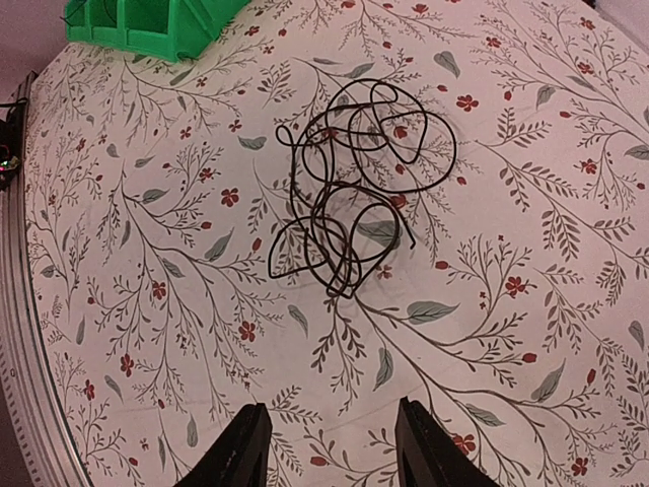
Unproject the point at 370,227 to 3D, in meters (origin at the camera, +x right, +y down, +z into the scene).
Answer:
(0.030, -0.009, 0.232)

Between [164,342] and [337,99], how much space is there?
0.24 metres

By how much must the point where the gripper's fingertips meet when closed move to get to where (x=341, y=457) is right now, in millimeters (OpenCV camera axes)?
(9, 88, 101)

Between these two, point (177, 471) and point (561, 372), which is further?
point (177, 471)

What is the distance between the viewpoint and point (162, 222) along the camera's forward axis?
0.902 ft

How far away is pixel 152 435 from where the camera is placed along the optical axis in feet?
0.74

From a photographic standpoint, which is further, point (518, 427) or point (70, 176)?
point (70, 176)

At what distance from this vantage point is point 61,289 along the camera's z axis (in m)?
0.29

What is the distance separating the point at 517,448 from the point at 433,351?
90mm

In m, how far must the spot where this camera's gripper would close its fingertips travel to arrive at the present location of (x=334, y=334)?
0.12

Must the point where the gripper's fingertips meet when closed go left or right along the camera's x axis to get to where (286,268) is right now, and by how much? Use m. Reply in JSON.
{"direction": "left", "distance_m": 0.029}

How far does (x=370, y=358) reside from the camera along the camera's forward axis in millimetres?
209

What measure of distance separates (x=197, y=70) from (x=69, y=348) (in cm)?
31.8

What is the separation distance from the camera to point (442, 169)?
9.06 inches

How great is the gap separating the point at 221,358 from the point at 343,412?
0.308ft

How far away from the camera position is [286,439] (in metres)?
0.21

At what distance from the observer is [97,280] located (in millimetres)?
279

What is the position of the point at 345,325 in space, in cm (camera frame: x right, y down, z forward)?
(1.2, 5.4, 21.8)

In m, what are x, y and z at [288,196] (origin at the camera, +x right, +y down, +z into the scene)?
(-0.028, -0.033, 0.252)

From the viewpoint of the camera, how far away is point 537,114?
224 millimetres

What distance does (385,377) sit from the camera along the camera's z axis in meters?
0.20

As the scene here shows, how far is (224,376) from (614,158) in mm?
339

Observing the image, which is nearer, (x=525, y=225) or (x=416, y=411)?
(x=416, y=411)

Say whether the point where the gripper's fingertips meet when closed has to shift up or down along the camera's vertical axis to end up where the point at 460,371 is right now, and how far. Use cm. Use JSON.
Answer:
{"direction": "down", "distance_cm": 2.9}

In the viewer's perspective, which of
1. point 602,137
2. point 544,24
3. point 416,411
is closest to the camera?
point 416,411

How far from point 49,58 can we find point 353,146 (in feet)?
2.43

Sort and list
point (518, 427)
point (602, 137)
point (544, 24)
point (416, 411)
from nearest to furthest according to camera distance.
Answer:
point (416, 411)
point (518, 427)
point (602, 137)
point (544, 24)
